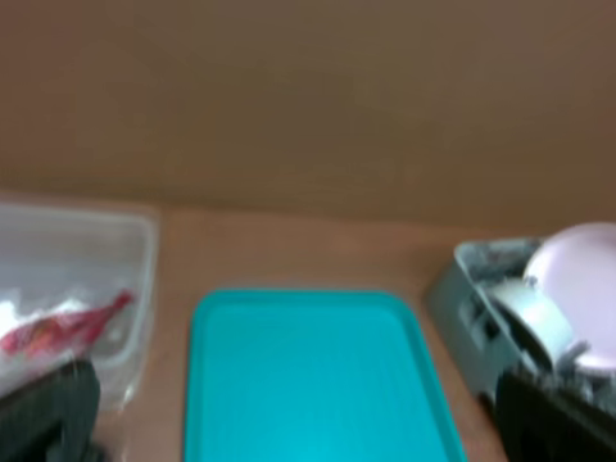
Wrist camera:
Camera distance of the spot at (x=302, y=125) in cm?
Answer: 58.3
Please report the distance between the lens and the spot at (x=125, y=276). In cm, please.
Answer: 52.9
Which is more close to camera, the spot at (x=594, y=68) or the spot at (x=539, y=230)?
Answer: spot at (x=594, y=68)
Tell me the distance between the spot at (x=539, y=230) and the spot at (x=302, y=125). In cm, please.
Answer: 54.7
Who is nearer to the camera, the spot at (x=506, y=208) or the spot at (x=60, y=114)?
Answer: spot at (x=60, y=114)
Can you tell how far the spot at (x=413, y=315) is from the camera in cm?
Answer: 58.1
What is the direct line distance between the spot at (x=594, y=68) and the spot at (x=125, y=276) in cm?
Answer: 69.8
